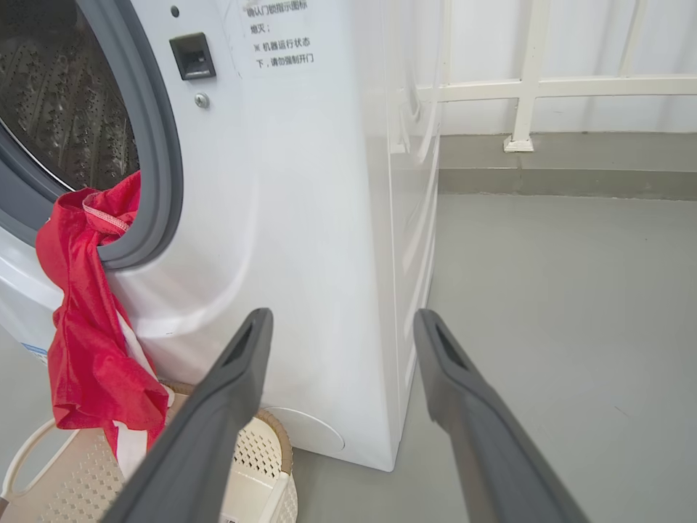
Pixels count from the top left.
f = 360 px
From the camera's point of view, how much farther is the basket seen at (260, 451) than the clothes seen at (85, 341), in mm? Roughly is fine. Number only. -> 88
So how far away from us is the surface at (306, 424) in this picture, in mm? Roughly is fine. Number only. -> 399
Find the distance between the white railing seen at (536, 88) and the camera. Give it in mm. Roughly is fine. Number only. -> 830
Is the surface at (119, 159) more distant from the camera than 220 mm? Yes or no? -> yes
